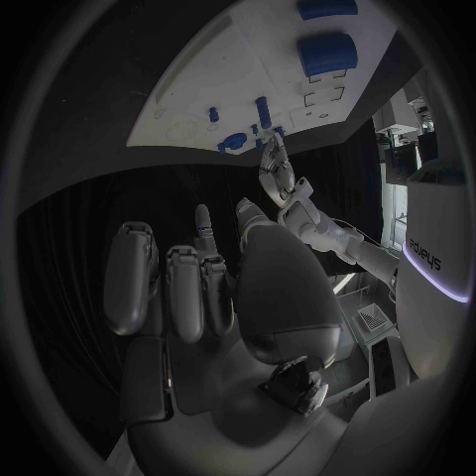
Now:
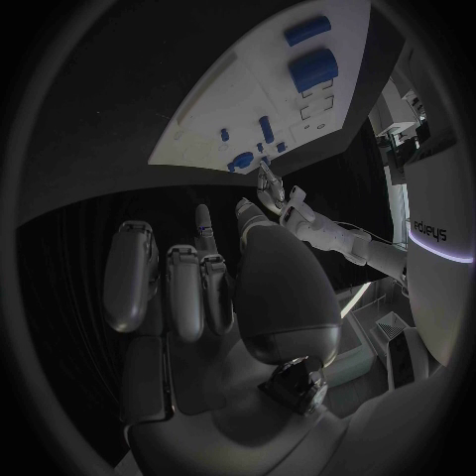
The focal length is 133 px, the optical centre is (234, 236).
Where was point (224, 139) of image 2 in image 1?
[213, 120]
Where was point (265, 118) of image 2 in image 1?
[262, 99]
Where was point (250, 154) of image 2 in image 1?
[243, 135]
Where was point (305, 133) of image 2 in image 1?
[306, 120]
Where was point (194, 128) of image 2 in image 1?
[177, 106]
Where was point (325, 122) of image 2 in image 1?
[329, 112]
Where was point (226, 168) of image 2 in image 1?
[216, 148]
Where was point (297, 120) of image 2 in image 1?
[300, 105]
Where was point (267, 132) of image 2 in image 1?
[264, 116]
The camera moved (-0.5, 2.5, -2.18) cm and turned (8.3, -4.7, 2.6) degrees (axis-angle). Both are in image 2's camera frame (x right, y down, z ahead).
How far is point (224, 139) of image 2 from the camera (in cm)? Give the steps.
Same point in image 1: (213, 120)
Lens distortion: too large to triangulate
Estimated depth ~ 20.2 cm
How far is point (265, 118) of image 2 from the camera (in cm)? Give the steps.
Same point in image 1: (262, 99)
Lens distortion: too large to triangulate
Estimated depth ~ 19.2 cm
